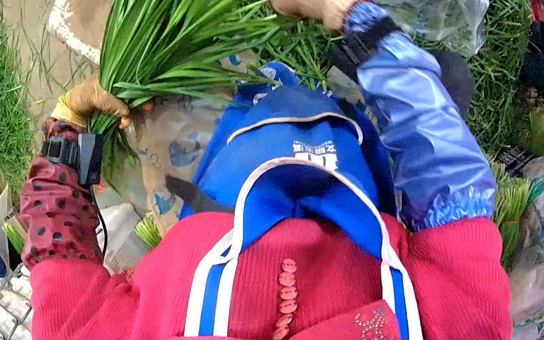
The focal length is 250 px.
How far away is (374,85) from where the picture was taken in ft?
0.811

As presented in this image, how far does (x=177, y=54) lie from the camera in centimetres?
26.9

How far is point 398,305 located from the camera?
0.132m

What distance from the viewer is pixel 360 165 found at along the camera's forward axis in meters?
0.300

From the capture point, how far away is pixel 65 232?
0.646 ft

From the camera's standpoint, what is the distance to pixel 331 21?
9.78 inches

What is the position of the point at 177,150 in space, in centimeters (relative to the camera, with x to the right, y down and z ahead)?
(-13.5, -2.7, 33.9)

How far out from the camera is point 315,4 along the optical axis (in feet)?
0.822

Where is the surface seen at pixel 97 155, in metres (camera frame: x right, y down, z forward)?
(-0.224, -0.016, 0.267)

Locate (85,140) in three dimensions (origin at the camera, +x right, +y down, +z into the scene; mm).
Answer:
(-239, -35, 255)

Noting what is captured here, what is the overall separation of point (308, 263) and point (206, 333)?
97mm

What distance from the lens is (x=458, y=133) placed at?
200 millimetres

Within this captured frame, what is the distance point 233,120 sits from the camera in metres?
0.350
